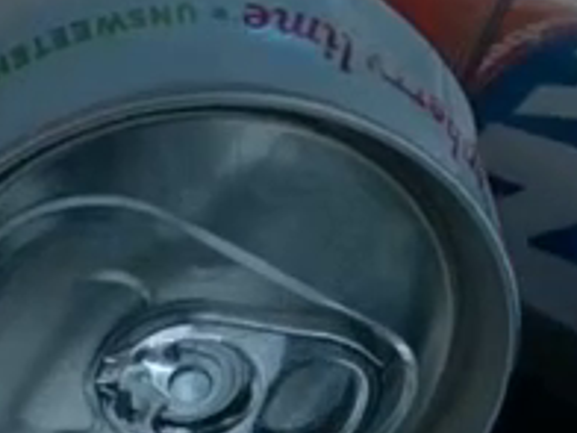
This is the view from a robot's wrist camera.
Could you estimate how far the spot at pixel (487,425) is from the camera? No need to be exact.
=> Roughly 89 millimetres from the viewpoint.
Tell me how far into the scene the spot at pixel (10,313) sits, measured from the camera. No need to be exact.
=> Close to 74 millimetres.
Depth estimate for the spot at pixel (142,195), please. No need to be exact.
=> Looks like 71 millimetres.
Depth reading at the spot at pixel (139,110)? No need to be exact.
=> Estimated at 67 millimetres.
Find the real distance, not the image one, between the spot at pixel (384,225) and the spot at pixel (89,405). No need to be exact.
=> It's about 28 millimetres.
